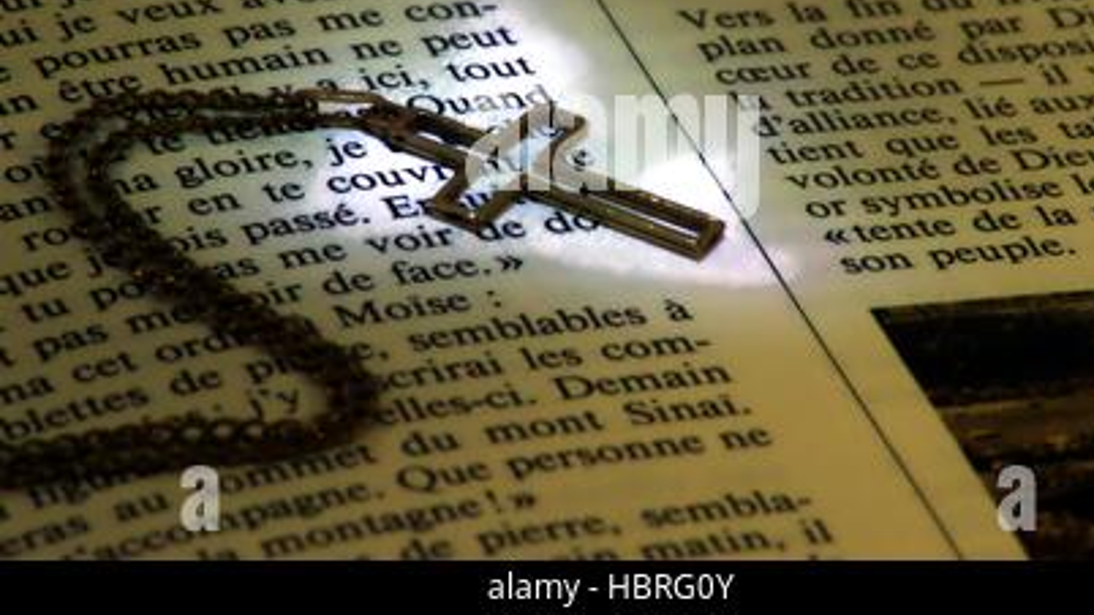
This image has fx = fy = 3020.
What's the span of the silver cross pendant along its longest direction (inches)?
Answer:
about 1.3 inches
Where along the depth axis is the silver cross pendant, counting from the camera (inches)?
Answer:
about 9.2 inches
